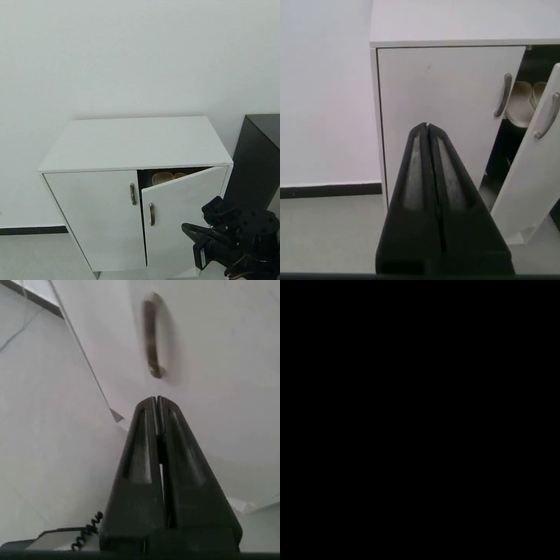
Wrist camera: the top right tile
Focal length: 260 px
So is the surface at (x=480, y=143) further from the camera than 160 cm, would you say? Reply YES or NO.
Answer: NO.
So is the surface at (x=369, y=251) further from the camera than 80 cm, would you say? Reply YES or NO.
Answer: YES.
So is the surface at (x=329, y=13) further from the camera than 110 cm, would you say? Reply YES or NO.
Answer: NO.
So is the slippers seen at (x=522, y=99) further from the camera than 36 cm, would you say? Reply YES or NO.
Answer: YES.
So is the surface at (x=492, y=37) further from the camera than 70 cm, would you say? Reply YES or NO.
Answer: NO.
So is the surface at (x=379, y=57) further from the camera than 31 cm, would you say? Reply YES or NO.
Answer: YES.
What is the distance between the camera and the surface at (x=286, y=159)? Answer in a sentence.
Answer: The distance from the camera to the surface at (x=286, y=159) comes out to 100.4 cm.
